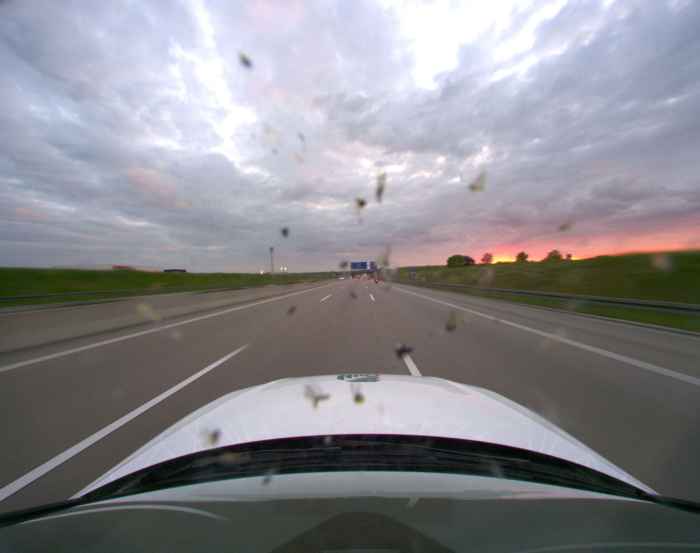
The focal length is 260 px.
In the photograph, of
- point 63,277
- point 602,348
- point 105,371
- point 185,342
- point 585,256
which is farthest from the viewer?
point 63,277

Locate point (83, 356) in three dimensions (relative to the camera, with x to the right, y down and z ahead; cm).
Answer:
(-539, 161, 521)

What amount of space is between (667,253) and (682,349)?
34.5 feet

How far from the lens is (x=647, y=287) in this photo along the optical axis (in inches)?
435

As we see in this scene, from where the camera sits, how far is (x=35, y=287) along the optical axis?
24.6m

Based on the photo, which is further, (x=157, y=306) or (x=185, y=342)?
(x=157, y=306)

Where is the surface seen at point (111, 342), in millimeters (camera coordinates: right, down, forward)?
(-5932, 1614, 6379)

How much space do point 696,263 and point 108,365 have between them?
18.8 meters

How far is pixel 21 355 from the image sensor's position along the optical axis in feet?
17.5

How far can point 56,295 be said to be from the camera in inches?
866

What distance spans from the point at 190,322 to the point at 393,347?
7392 mm

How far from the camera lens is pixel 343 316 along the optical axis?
9.95 m

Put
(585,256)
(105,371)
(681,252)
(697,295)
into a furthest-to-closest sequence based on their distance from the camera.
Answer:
(585,256) → (681,252) → (697,295) → (105,371)

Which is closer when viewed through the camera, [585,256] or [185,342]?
[185,342]

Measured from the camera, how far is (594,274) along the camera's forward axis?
46.6 feet

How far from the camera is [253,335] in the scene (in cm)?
695

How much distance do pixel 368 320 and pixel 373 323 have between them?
2.19 feet

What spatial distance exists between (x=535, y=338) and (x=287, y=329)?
6431 millimetres

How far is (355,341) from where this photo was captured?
245 inches

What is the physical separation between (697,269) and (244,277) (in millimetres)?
74015

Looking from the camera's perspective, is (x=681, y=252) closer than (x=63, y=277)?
Yes

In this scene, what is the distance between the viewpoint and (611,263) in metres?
14.2

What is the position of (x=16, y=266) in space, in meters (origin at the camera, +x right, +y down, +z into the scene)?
(-32.60, -0.76, 25.26)
